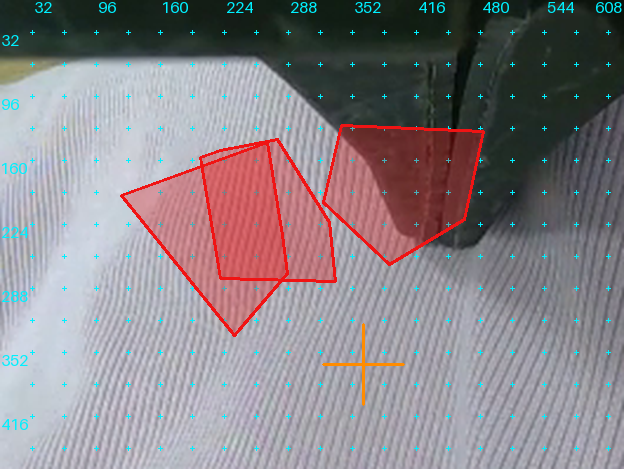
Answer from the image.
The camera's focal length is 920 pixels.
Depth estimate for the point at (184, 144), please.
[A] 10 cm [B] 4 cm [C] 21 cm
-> C
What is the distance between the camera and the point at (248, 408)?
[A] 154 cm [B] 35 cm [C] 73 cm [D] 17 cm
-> D
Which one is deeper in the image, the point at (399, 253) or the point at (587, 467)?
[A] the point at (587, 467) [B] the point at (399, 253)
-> B
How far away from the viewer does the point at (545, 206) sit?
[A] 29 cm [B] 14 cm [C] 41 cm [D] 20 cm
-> B
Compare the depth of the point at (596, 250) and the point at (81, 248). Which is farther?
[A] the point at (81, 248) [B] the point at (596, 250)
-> A
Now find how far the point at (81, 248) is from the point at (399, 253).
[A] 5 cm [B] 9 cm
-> B
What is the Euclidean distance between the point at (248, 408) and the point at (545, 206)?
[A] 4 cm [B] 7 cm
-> B
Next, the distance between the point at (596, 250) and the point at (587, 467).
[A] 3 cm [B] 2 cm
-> A
